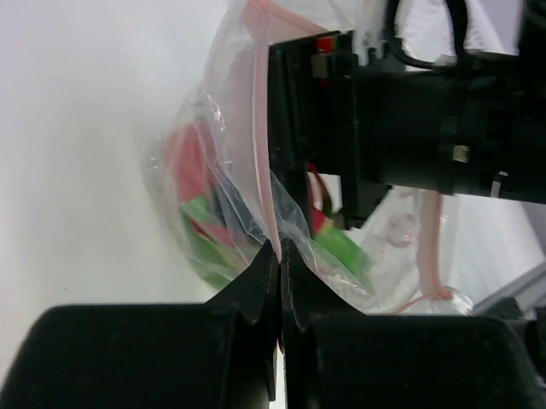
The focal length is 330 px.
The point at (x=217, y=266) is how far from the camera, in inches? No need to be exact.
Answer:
11 inches
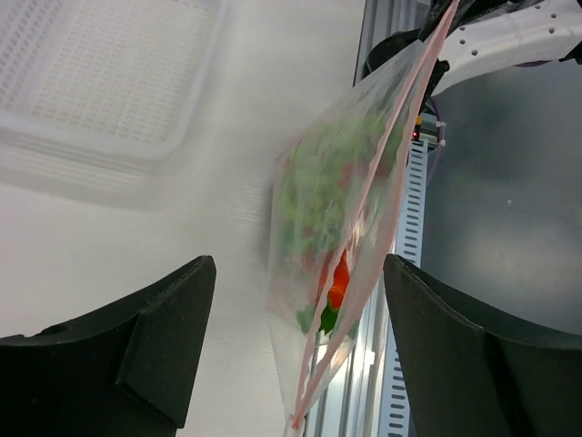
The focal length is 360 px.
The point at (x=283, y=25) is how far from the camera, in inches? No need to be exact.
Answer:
22 inches
